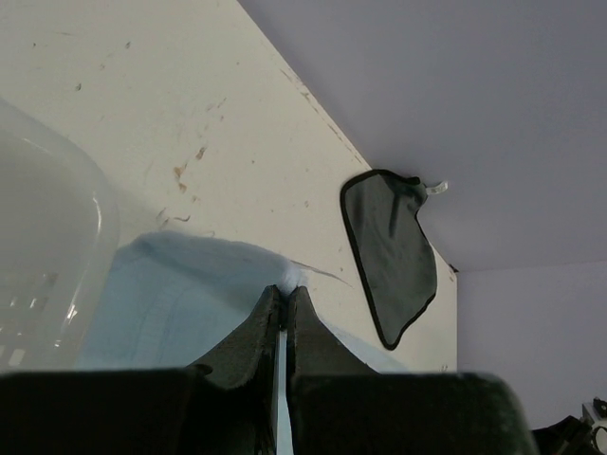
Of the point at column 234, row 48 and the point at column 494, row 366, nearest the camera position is the point at column 234, row 48.
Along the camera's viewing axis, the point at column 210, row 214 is 34 cm out.
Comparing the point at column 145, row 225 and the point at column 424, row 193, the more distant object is the point at column 424, row 193.
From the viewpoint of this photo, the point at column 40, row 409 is 3 cm away.
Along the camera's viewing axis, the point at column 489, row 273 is 97 cm out.
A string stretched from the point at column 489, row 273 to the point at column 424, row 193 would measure 42 cm.
